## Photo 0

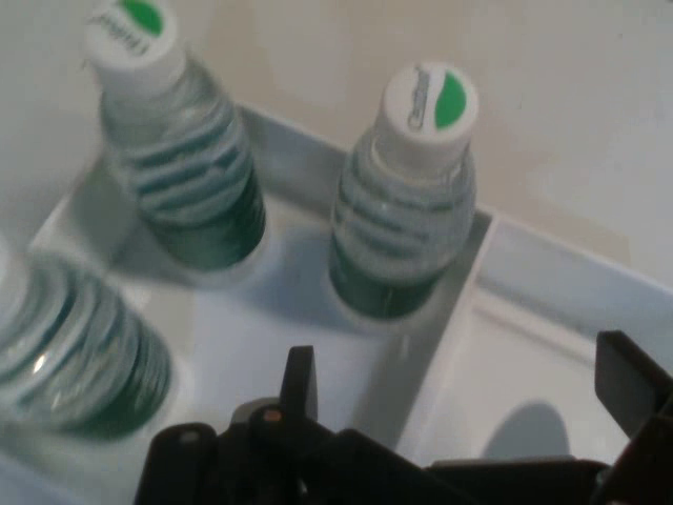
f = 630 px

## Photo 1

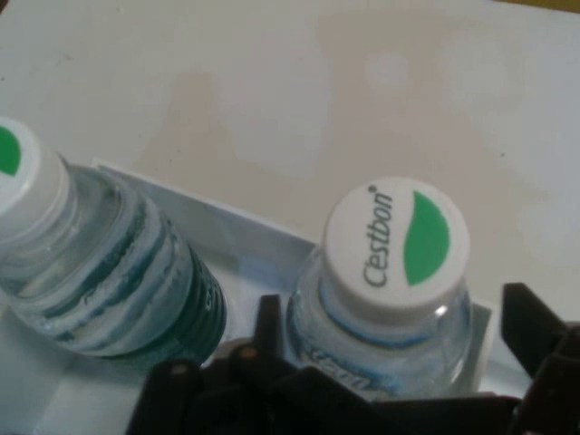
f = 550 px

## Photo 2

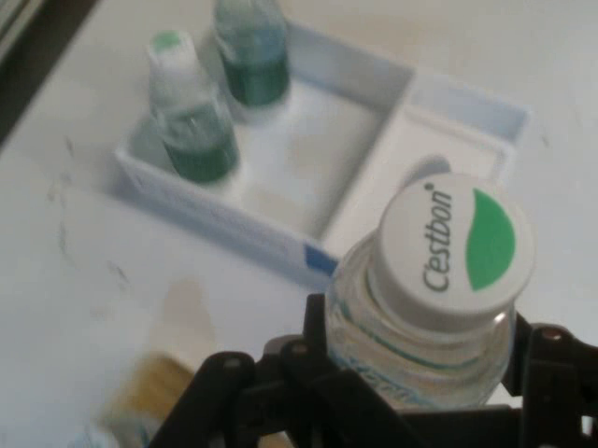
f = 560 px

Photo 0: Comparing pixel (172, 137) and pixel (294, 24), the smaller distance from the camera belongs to pixel (172, 137).
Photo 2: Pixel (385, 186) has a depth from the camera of 18.7 inches.
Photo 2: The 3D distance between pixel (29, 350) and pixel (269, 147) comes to 11.2 inches.
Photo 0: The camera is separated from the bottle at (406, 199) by 9.4 inches.
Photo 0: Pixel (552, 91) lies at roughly 17.4 inches from the camera.
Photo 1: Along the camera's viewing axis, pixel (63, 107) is 15.0 inches out.
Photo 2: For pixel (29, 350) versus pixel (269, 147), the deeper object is pixel (269, 147).
